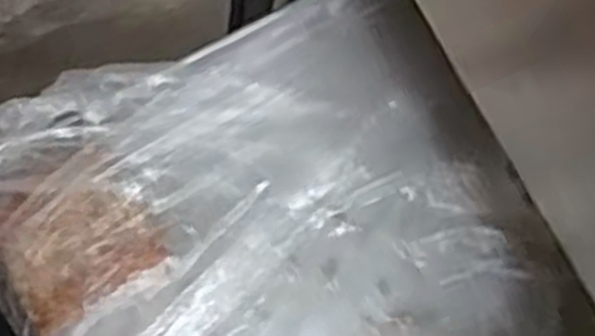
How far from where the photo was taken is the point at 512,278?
1.902ft

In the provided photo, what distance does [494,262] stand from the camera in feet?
1.91

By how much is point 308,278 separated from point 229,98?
11.9cm

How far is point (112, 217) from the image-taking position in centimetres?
54.2

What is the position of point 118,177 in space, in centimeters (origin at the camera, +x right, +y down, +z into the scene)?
(-10.5, 0.5, 54.4)

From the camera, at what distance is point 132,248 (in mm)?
538

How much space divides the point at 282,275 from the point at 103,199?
0.12 meters

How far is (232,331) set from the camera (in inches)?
21.90

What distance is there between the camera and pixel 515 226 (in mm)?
585

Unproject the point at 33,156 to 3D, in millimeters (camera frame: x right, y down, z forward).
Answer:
(-160, -7, 557)

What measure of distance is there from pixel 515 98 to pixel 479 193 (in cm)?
6.2

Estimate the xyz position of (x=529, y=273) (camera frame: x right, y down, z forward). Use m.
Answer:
(0.138, 0.064, 0.580)

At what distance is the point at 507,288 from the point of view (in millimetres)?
578

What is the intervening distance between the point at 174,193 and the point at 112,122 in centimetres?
6.0

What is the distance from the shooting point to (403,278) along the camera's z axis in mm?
578

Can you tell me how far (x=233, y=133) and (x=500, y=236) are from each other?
6.83 inches

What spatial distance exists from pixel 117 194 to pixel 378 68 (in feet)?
0.57

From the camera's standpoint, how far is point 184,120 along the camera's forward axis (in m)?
0.56
